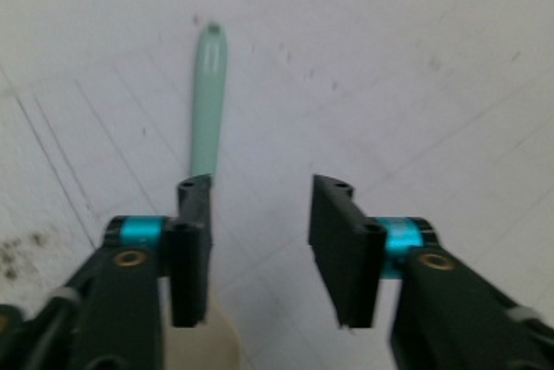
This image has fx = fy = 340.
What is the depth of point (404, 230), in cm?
8.0
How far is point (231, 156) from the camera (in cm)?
15.2
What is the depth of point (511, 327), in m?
0.052
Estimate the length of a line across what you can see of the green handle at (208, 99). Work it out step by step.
Physical size ≈ 1.4 cm
Endpoints: (193, 98), (221, 101)
Size in the image = √((221 - 193)² + (101 - 98)²) = 28 px
